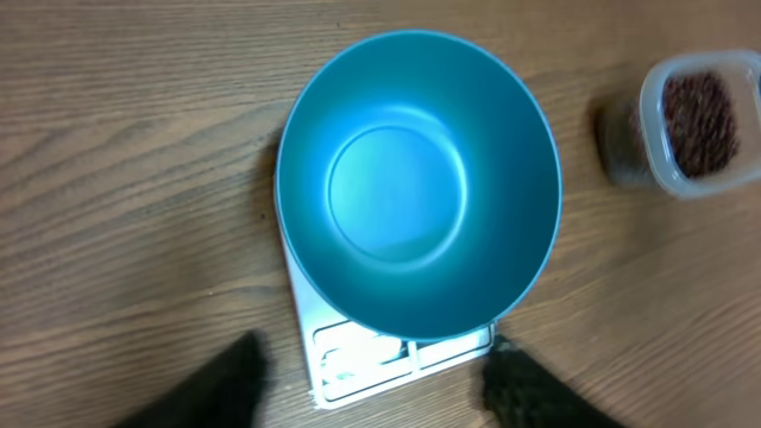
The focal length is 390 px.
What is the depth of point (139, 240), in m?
0.251
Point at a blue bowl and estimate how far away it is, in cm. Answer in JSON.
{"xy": [419, 182], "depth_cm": 27.5}
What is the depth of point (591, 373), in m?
0.366
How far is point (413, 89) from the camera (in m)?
0.252
